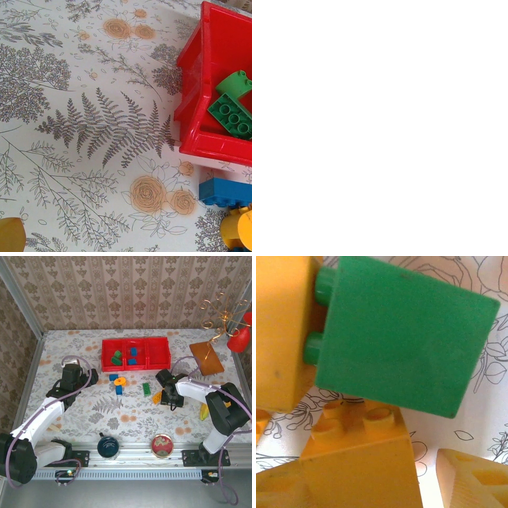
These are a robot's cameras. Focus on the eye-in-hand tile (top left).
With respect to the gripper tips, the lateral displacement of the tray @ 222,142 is 9.0cm right.
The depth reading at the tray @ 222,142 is 24.6cm.
